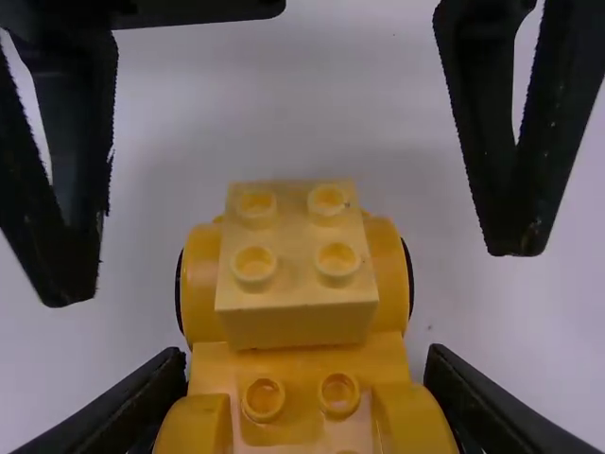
the pale yellow block @ <294, 270> real width: 1.3 inches
